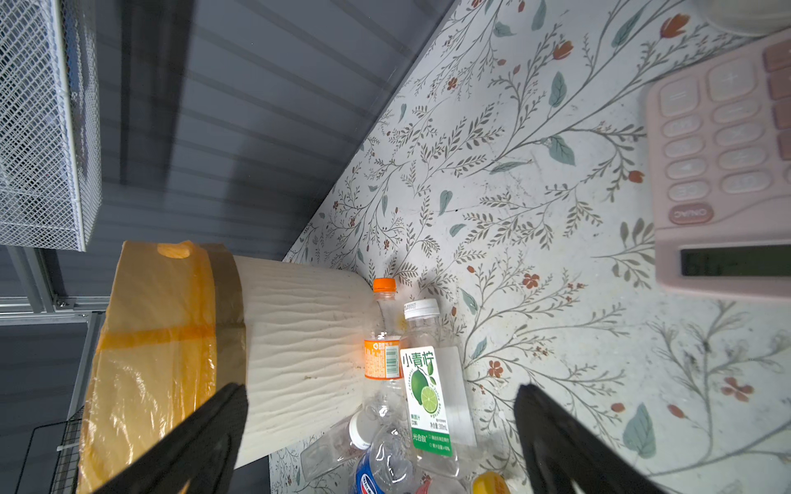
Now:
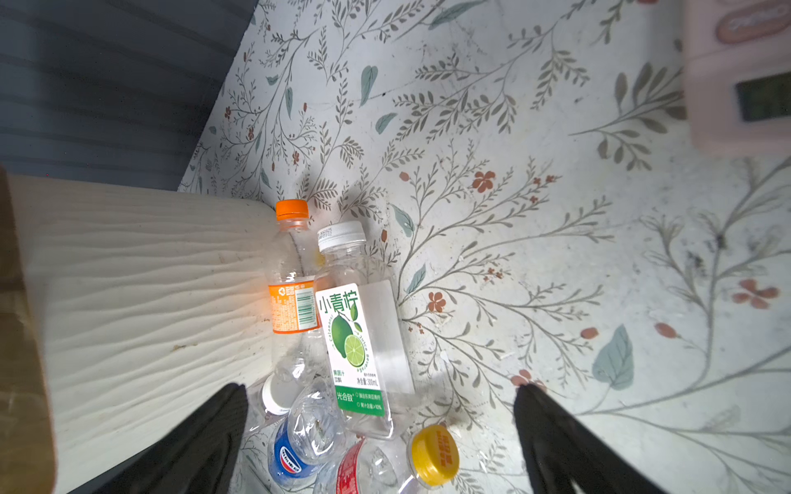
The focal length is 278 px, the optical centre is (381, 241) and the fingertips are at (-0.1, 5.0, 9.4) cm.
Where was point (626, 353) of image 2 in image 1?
[647, 427]
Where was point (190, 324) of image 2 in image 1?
[314, 362]
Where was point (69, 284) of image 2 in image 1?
[261, 326]
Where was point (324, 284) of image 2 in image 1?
[405, 344]
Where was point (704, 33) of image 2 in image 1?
[663, 215]
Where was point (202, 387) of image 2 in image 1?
[314, 412]
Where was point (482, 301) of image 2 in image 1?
[532, 372]
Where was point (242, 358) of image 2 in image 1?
[340, 395]
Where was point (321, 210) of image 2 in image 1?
[404, 285]
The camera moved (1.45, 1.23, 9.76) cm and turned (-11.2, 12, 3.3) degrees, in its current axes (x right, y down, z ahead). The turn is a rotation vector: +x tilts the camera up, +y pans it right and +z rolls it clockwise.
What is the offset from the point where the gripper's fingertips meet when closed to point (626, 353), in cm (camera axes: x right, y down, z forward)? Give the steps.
Same point in image 1: (647, 427)
Lens distortion: small
Without the rotation = (647, 427) rotated by (11.2, -12, -3.3) degrees = (543, 326)
Parallax in x = 543 - 626 = -83 px
Pixels from centre = 543 - 381 = 162 px
Depth = (focal length × move right - pixels from centre × move ahead) / parallax = (278 × 1.45 - 162 × 9.76) / (-83) = (403.1 - 1581.12) / (-83) = -1178.02 / (-83) = 14.2 cm
Right of the camera ≈ 12.6 cm
Down from the camera ≈ 5.4 cm
Offset = (right, down, depth) - fingertips = (12.6, 5.4, 14.2) - (-0.1, 5.0, 9.4) = (12.7, 0.4, 4.8) cm
Between the fingers? no
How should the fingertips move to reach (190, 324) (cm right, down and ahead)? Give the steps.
Same point in image 1: (314, 362)
Lens distortion: small
Without the rotation = (314, 362) rotated by (11.2, -12, -3.3) degrees = (261, 313)
Parallax in x = 261 - 190 = 71 px
Pixels from centre = 261 - 381 = -120 px
Depth = (focal length × move right - pixels from centre × move ahead) / parallax = (278 × 1.45 - (-120) × 9.76) / 71 = (403.1 - (-1171.2)) / 71 = 1574.3 / 71 = 22.2 cm
Right of the camera ≈ -15.2 cm
Down from the camera ≈ 6.2 cm
Offset = (right, down, depth) - fingertips = (-15.2, 6.2, 22.2) - (-0.1, 5.0, 9.4) = (-15.1, 1.2, 12.8) cm
Between the fingers? no
